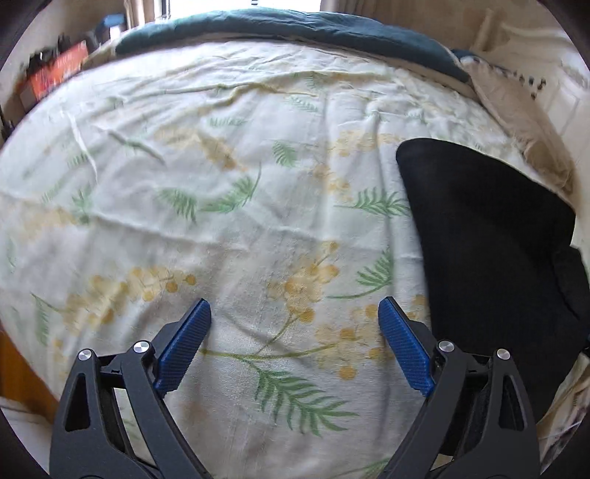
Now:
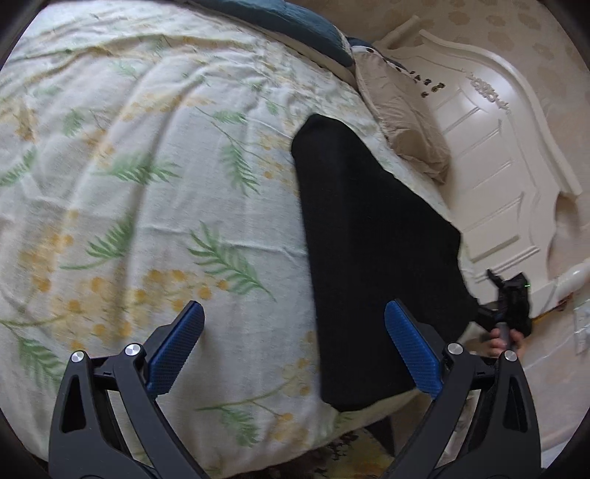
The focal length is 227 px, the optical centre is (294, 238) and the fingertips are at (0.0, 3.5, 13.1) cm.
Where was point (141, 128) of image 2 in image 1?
[362, 164]
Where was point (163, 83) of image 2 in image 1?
[351, 120]
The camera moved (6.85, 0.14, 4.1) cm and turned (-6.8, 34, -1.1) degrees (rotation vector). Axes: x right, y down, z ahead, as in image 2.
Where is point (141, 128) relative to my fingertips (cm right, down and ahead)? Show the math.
Same point in image 1: (362, 164)
Lens distortion: too large to triangulate
Depth ≈ 12.8 cm
Right of the camera ≈ -11.6 cm
Down from the camera ≈ -8.4 cm
From the fingertips = (right, down, depth) - fingertips = (-11.6, -8.4, 12.8) - (0.0, 3.5, 13.1) = (-11.6, -11.9, -0.3) cm
Would closing now pinch that exact spot? no
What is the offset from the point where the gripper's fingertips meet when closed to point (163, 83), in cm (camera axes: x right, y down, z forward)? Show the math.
Same point in image 1: (351, 120)
Lens distortion: too large to triangulate
Depth ≈ 15.9 cm
Right of the camera ≈ -13.3 cm
Down from the camera ≈ -15.6 cm
From the fingertips = (right, down, depth) - fingertips = (-13.3, -15.6, 15.9) - (0.0, 3.5, 13.1) = (-13.3, -19.1, 2.8) cm
Would closing now pinch that exact spot? no
